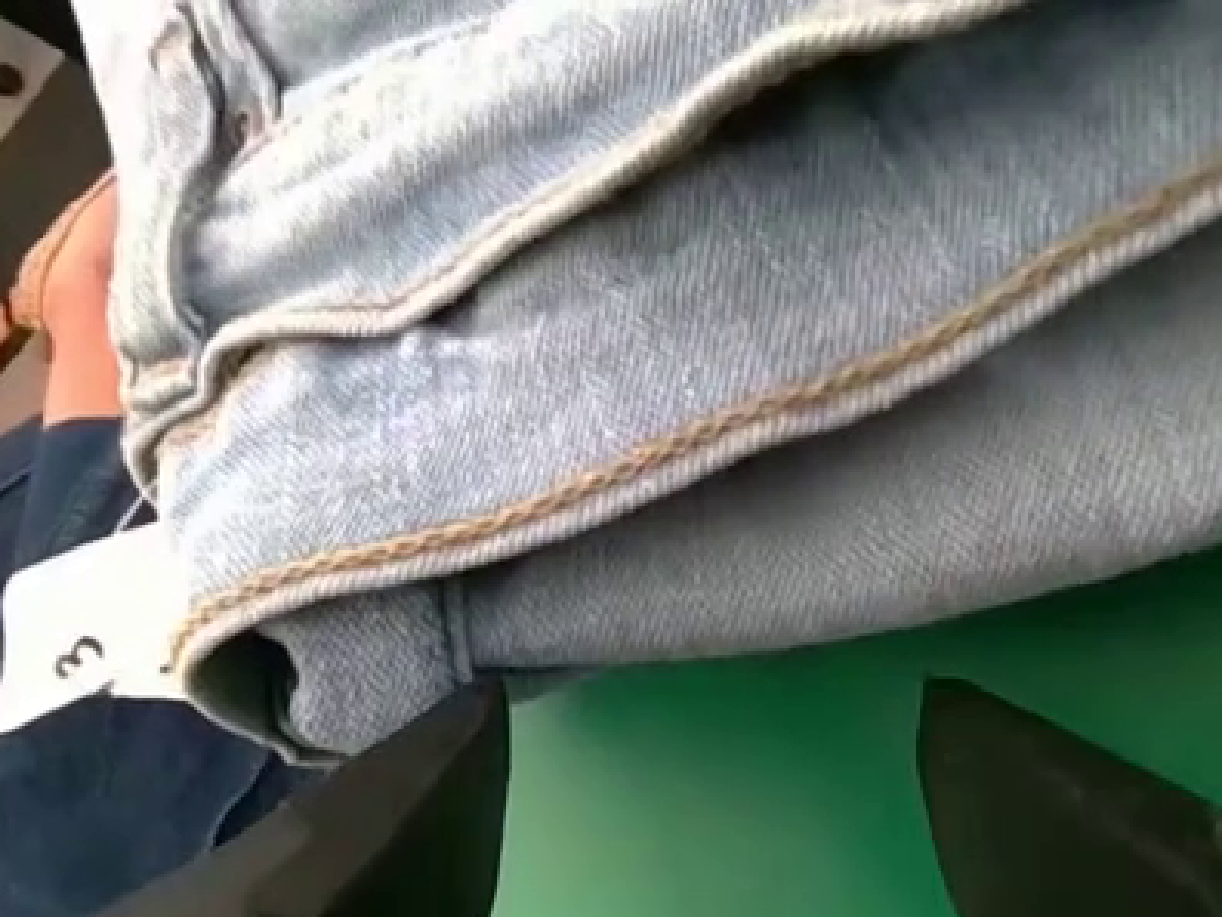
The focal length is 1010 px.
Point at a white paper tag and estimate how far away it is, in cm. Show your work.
Location: (91, 603)
Opposite edges: (53, 556), (80, 695)
Span in pixels = √((80 − 53)² + (695 − 556)²) = 142 px
True span ≈ 2.6 cm
Distance = focal length × true span ÷ span in pixels = 1010 × 2.6 ÷ 142 = 18.5 cm
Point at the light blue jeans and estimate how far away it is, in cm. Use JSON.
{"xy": [658, 353], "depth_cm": 9.9}
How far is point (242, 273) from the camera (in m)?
0.126
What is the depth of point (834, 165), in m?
0.094
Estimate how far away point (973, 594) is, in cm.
10.2
